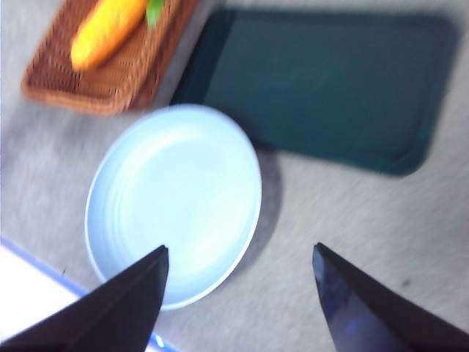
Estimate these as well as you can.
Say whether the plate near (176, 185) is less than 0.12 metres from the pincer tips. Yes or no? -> No.
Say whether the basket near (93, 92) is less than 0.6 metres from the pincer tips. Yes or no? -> Yes.
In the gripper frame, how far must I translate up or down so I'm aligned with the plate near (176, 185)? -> Down 0.062 metres.
